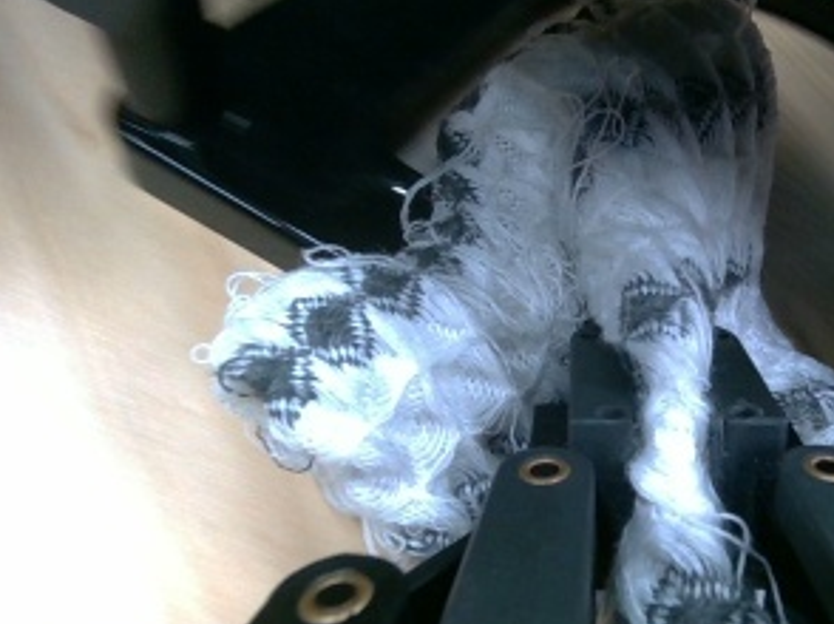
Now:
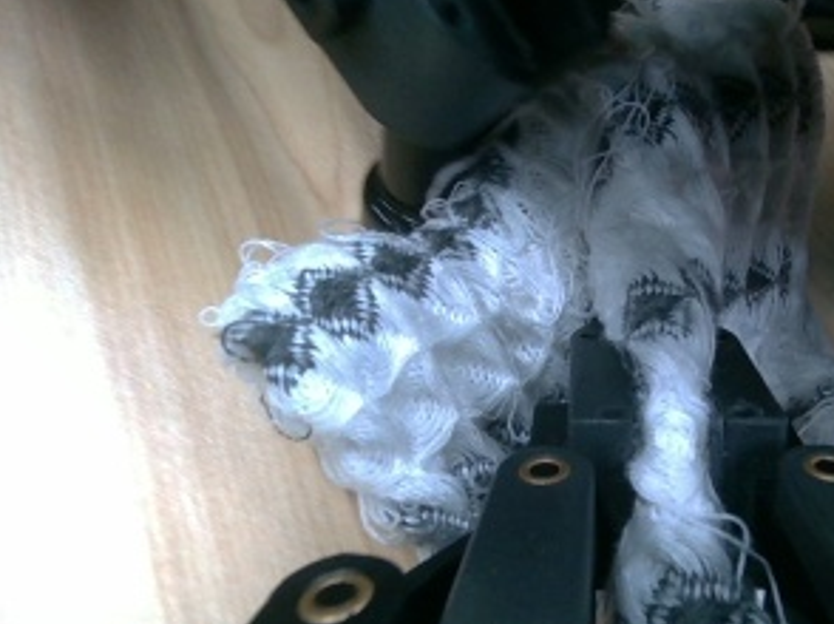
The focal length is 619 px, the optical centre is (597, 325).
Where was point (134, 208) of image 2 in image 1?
out of view
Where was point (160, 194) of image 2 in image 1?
out of view
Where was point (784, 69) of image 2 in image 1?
moved
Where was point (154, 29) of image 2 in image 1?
out of view
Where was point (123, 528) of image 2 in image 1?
out of view
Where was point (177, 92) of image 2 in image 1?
out of view
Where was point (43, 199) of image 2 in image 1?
out of view
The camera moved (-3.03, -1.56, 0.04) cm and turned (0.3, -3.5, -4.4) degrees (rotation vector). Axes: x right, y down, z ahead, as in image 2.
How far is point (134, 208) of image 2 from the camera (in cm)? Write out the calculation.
Same point in image 1: out of view, so can't triangulate
Depth ≈ 11.3 cm
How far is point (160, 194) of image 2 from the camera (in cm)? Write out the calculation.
Same point in image 1: out of view, so can't triangulate
Depth ≈ 11.6 cm
